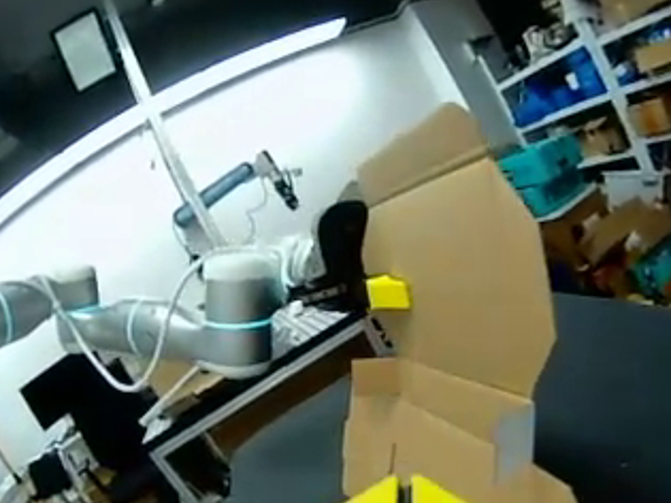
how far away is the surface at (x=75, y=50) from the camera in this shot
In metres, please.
Roughly 1.332 m
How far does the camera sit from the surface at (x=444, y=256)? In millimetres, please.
Roughly 295 mm
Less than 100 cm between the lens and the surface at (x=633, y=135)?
No
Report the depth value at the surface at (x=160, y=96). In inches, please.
Roughly 111.6 in
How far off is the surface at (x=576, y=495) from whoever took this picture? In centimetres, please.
Roughly 32.1 cm
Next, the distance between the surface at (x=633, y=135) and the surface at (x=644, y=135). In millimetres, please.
Roughly 86 mm
